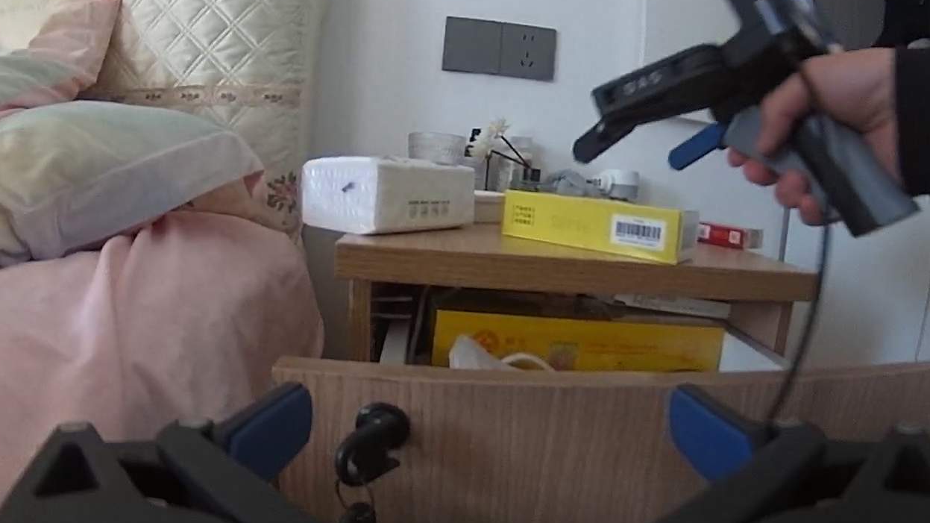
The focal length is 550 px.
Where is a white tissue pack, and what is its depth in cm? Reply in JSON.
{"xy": [358, 195], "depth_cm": 41.0}
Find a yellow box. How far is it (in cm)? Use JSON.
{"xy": [643, 232], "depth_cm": 40.9}
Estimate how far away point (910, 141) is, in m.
0.208
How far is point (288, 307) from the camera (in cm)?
50.9
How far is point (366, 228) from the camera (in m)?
0.408
